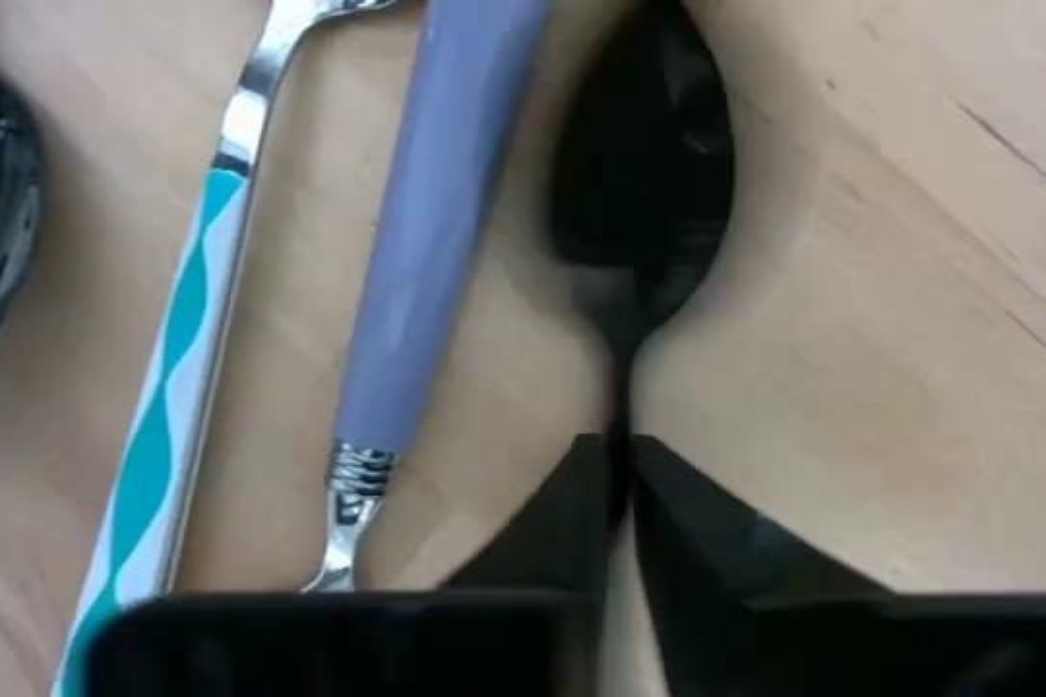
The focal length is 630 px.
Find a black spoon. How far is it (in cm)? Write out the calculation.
Pixel: (640, 146)
Edges: (557, 254), (709, 268)
Span in the image = √((709 - 557)² + (268 - 254)²) = 153 px
Actual span ≈ 2.5 cm
Depth = focal length × actual span / span in the image = 630 × 2.5 / 153 = 10.3 cm
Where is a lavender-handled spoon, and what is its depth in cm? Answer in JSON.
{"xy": [436, 213], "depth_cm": 9.8}
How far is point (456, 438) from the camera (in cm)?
10.9
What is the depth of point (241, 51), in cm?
9.9
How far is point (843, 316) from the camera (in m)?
0.104
